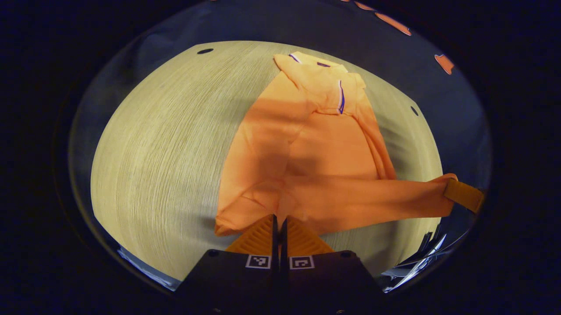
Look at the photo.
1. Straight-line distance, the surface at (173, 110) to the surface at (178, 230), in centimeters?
23.0 cm
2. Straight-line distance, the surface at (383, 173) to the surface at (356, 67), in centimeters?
49.9 cm
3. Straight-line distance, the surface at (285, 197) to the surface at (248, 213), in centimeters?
4.6 cm
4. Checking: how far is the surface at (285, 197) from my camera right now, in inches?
6.1 in
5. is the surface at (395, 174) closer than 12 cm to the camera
No
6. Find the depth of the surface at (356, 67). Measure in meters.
0.376 m
